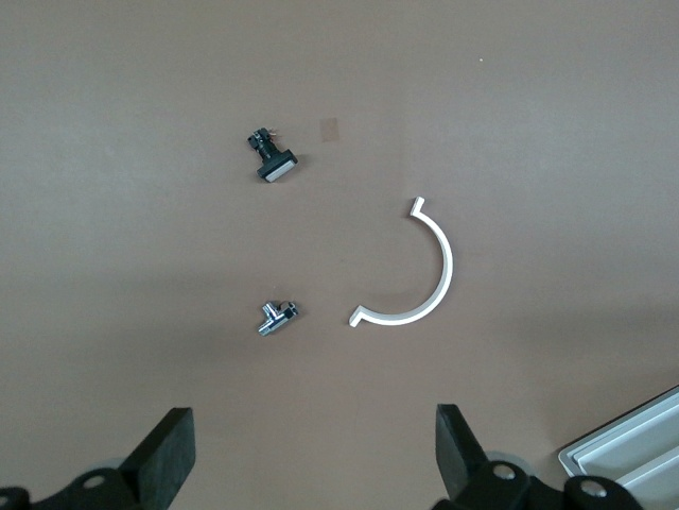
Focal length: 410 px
Query: Would a move to the left bring the gripper in line with the white curved plastic strip? (yes/no)
Result: No.
Query: How far away along the pointing direction is the white curved plastic strip from the gripper fingertips? Round it.
Result: 39 cm.
